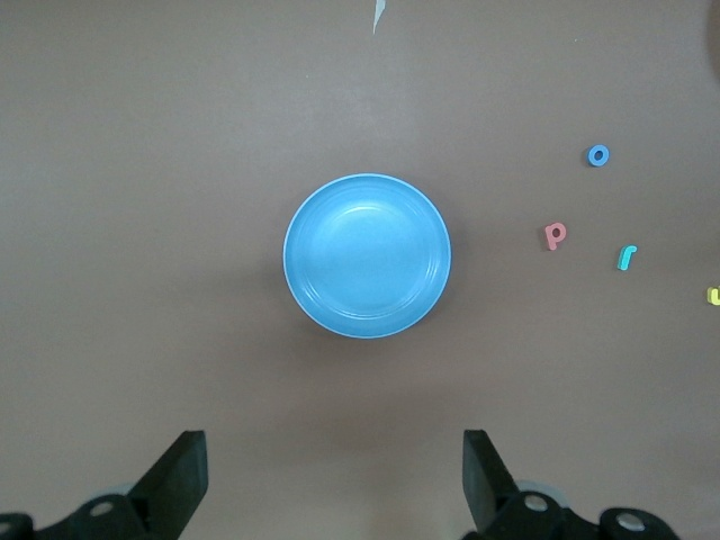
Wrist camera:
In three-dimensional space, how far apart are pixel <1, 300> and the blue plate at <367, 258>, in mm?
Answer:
around 448 mm
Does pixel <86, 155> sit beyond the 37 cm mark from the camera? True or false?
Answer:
true
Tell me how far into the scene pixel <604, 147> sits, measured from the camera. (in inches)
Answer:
around 20.5 in
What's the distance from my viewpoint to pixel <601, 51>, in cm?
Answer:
around 50.0 cm
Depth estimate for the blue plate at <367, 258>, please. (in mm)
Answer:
around 532 mm
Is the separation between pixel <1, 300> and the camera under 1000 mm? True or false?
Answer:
true
